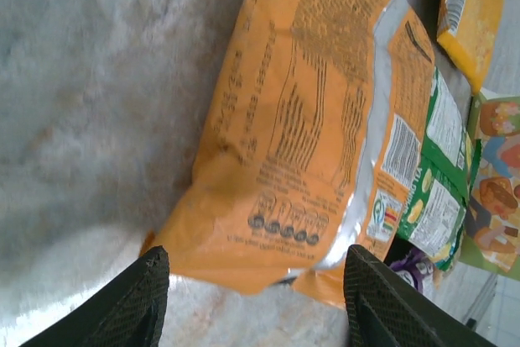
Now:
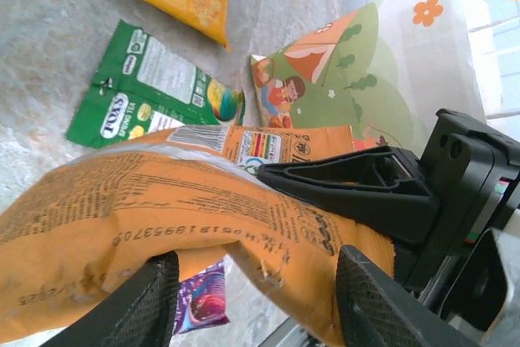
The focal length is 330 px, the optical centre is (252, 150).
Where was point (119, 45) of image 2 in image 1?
hidden
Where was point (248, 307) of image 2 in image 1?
out of view
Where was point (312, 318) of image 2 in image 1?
moved
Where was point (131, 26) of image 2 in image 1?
hidden
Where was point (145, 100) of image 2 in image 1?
[429, 164]
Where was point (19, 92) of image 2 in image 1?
hidden
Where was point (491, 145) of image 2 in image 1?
moved
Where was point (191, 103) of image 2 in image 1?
[457, 165]
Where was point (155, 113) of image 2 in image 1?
[434, 182]
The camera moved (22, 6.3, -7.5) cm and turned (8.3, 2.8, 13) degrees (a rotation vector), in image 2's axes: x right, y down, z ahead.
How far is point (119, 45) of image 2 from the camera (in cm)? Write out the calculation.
Same point in image 1: hidden, so can't triangulate
Depth ≈ 32.0 cm
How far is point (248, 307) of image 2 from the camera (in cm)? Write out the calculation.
Same point in image 1: out of view, so can't triangulate
Depth ≈ 41.3 cm
